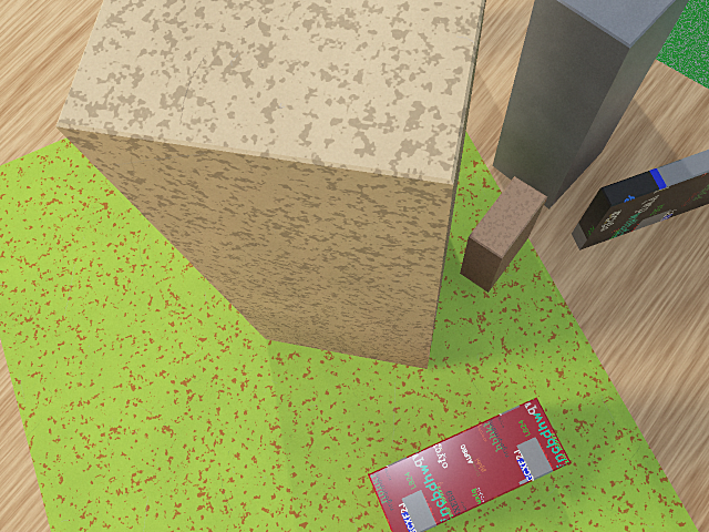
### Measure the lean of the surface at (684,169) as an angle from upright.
90 deg

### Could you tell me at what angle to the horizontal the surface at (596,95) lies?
90 deg

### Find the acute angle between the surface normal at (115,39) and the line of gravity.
0 deg

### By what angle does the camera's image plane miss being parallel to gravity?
71 deg

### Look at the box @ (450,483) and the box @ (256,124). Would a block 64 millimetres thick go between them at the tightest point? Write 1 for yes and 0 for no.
0

